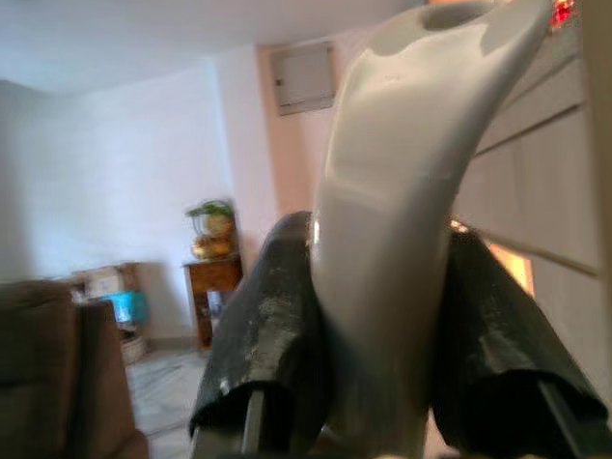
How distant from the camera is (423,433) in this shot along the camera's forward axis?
0.067 meters

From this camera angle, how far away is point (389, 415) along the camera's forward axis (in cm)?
6.5

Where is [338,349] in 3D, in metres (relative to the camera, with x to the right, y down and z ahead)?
(0.005, 0.019, 0.063)

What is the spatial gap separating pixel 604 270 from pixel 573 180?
0.226 metres

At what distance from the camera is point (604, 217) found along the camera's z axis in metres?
0.816

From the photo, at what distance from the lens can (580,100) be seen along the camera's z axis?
2.972ft

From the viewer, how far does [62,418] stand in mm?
875

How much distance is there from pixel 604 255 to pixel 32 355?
4.076ft

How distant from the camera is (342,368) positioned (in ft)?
0.211

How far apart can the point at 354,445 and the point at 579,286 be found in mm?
1017

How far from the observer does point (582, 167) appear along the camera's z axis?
891mm

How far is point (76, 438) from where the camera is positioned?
901mm

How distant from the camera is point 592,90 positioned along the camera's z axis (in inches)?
34.13

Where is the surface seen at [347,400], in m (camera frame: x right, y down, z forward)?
(0.007, 0.029, 0.066)

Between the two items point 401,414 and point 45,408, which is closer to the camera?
point 401,414

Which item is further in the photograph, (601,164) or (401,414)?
(601,164)

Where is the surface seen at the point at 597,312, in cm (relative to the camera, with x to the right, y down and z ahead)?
(61.8, 17.6, 83.2)

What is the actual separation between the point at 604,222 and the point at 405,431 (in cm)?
96.6

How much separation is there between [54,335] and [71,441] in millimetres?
243

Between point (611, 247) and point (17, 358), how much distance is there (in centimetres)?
127.8
